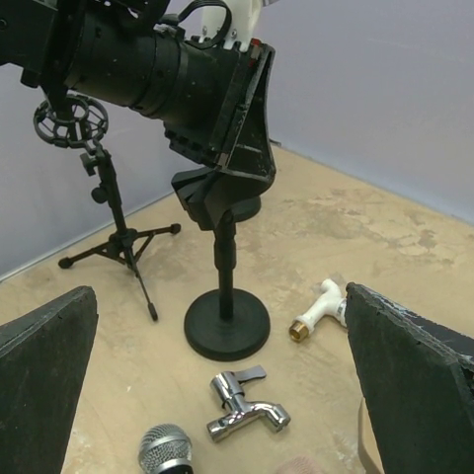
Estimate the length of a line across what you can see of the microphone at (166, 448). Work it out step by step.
Real span ≈ 4.7 cm
Endpoints: (139, 448), (191, 448)
Span in pixels = 191 - 139 = 52 px
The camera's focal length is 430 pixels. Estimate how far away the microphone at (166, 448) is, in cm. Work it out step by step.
Depth = focal length · real span / span in pixels = 430 · 4.7 / 52 = 38.9 cm
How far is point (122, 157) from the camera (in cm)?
77.6
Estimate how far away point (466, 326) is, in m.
0.536
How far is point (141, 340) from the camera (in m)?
0.545
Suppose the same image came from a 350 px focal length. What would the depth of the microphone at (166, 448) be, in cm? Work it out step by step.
Depth = focal length · real span / span in pixels = 350 · 4.7 / 52 = 31.6 cm
